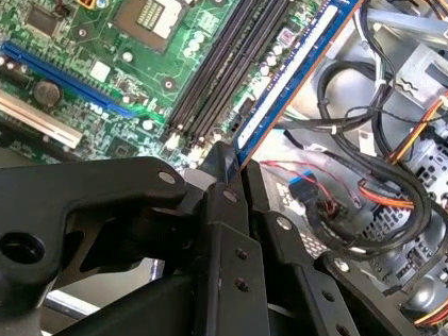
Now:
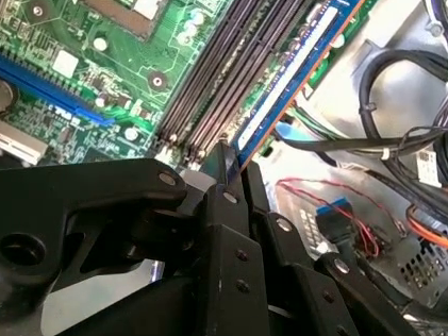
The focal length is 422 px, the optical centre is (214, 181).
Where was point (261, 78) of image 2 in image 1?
[245, 81]
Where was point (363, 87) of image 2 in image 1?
[320, 87]
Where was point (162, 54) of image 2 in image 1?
[172, 64]
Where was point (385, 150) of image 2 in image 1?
[333, 127]
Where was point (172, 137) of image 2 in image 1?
[179, 126]
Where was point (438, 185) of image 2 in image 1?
[375, 155]
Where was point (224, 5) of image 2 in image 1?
[217, 29]
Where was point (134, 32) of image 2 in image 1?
[153, 48]
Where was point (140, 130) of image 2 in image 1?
[155, 122]
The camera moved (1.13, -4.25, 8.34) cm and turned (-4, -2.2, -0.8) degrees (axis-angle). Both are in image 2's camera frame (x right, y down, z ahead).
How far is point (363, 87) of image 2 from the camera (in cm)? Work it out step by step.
Same point in image 1: (320, 87)
Lens distortion: small
Without the rotation = (320, 87) rotated by (4, 2.2, 0.8) degrees = (341, 56)
Disparity in y = 56 − 87 = -31 px
Pixels from centre = 56 − 181 = -125 px
Depth = (focal length × move down − pixels from centre × move ahead) / disparity = (422 × (-4.25) − (-125) × 8.34) / (-31) = (-1793.5 − (-1042.5)) / (-31) = -751 / (-31) = 24.2 cm
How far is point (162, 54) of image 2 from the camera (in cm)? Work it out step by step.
Same point in image 1: (172, 64)
Lens distortion: small
Without the rotation = (172, 64) rotated by (4, 2.2, 0.8) degrees = (189, 32)
Disparity in x = 189 − 162 = 27 px
Pixels from centre = 189 − 214 = -25 px
Depth = (focal length × move right − pixels from centre × move ahead) / disparity = (422 × 1.13 − (-25) × 8.34) / 27 = (476.86 − (-208.5)) / 27 = 685.36 / 27 = 25.4 cm
